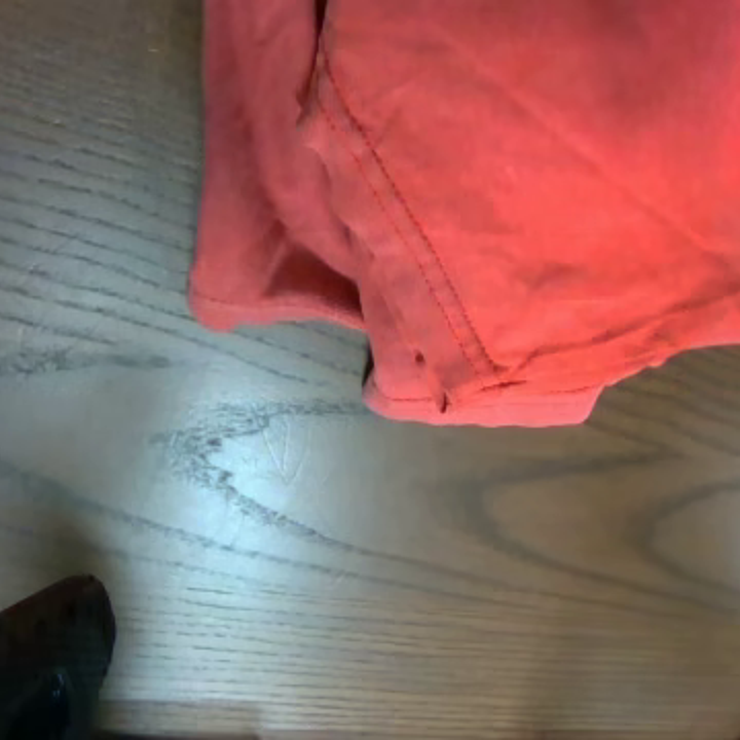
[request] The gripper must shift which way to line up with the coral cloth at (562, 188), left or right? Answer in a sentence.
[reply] Relative to my fingers, the coral cloth is on my right.
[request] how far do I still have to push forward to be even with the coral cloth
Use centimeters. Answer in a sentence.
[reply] The forward distance from the fingertips along the tool axis to the coral cloth is 12.7 cm.
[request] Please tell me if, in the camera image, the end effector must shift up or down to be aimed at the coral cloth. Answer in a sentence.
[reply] Per the wrist feed, pointing the jaws at the coral cloth needs a move up.
